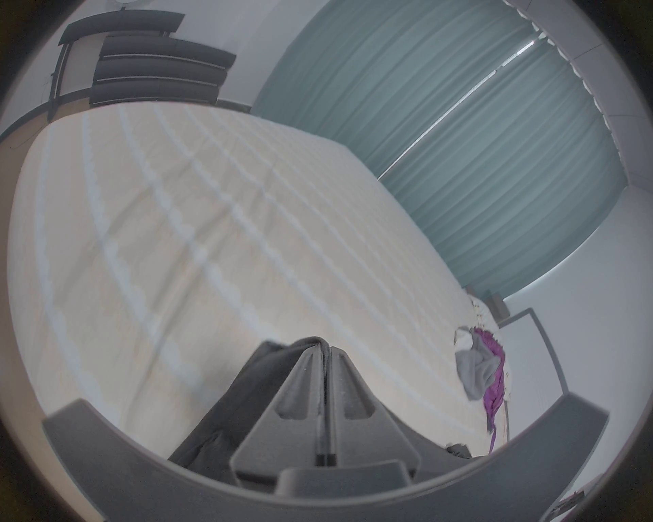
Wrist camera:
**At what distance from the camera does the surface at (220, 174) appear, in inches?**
9.0 in.

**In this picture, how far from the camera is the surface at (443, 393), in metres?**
0.289 m.

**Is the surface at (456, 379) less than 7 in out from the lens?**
Nope.

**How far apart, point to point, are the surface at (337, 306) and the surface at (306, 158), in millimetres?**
454 mm.

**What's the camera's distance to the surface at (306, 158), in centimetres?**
48.8 cm.

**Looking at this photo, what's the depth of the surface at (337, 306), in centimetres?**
24.3 cm.

